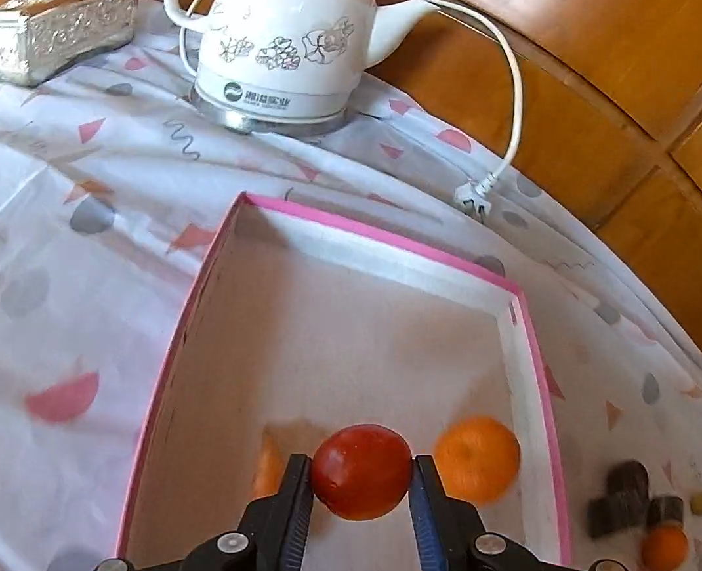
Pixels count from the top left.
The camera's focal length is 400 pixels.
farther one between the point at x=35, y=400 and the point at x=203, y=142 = The point at x=203, y=142.
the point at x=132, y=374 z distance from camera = 6.2 inches.
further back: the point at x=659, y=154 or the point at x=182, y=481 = The point at x=659, y=154.
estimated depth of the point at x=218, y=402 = 6.3 inches.
